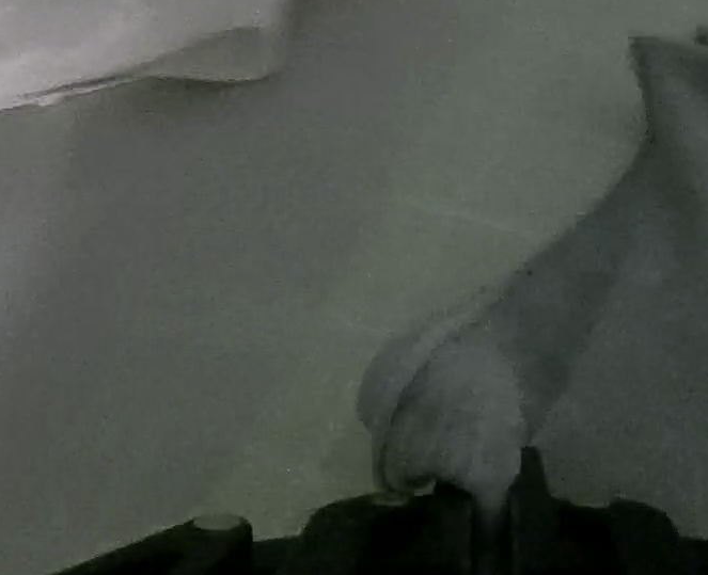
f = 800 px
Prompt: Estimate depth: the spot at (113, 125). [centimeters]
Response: 28.7

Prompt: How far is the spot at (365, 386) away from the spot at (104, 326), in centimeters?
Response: 8.4

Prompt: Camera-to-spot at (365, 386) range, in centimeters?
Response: 20.6

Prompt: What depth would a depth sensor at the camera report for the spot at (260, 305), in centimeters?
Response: 22.9

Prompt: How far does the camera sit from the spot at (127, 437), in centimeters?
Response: 20.9

